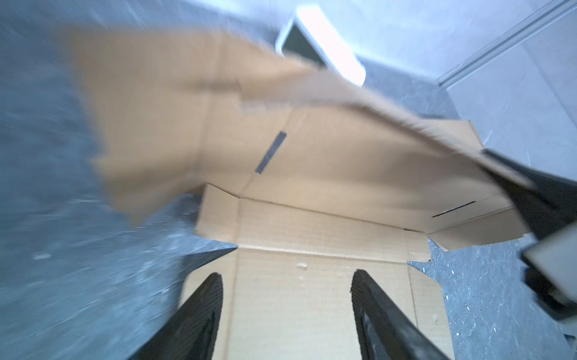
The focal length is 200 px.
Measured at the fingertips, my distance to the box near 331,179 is 12.4 cm.
